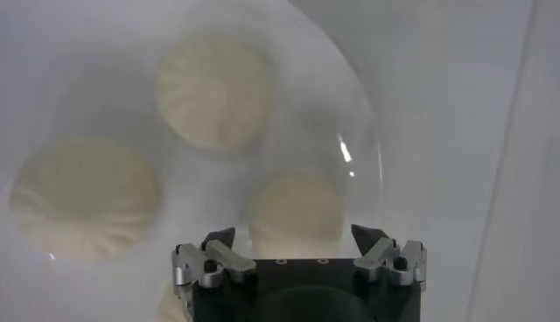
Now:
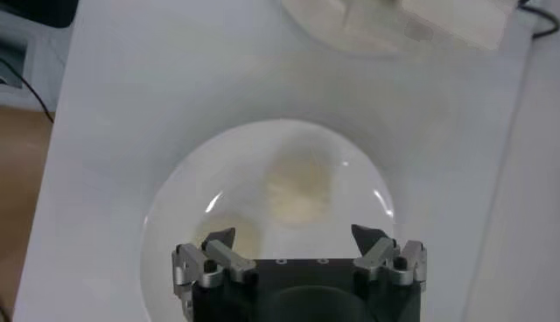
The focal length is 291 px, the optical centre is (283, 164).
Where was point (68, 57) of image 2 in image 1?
out of view
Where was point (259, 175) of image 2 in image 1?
[150, 69]
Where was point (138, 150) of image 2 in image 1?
out of view
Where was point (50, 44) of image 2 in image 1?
out of view
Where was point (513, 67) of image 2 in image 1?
out of view
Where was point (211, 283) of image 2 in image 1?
on the gripper
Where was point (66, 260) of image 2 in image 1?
out of view
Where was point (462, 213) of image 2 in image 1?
[472, 140]
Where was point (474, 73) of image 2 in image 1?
out of view
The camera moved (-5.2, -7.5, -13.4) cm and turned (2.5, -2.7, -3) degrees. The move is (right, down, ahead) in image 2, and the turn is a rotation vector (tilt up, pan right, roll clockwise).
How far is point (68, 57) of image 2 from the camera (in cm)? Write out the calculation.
Same point in image 1: out of view, so can't triangulate
Depth ≈ 28.8 cm
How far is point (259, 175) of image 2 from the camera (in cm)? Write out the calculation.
Same point in image 1: (150, 69)
Lens distortion: small
With the camera's turn undone = (150, 69) rotated by (-2.5, 2.7, 3) degrees = (172, 78)
Disparity in y = 78 - 175 = -97 px
Pixels from centre = 78 - 164 = -86 px
Depth = (focal length × move down - pixels from centre × move ahead) / disparity = (291 × (-7.5) - (-86) × (-13.4)) / (-97) = (-2182.5 - 1152.4) / (-97) = -3334.9 / (-97) = 34.4 cm
